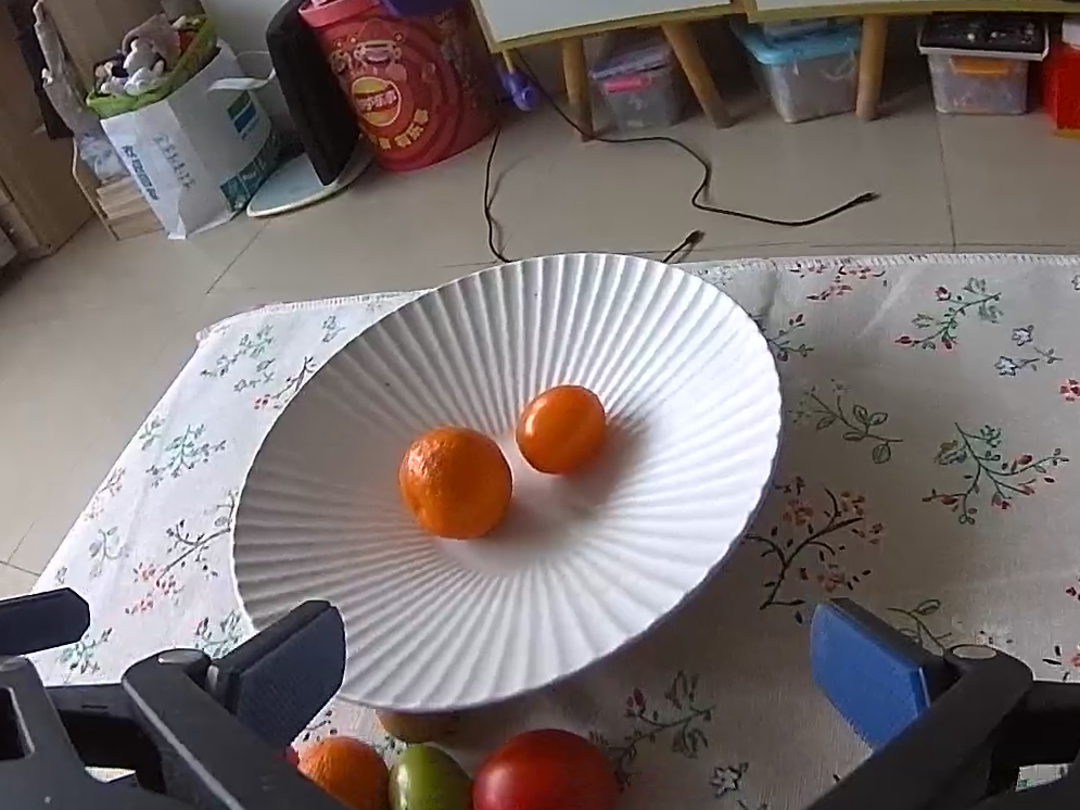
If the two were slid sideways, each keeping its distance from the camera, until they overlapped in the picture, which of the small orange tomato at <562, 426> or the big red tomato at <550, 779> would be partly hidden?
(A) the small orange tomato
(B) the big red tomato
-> (A)
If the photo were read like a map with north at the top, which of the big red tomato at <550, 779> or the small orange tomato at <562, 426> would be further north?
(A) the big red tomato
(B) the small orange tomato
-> (B)
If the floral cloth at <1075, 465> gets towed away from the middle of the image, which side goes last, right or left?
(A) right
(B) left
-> (B)
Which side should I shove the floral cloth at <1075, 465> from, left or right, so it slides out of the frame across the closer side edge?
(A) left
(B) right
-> (A)
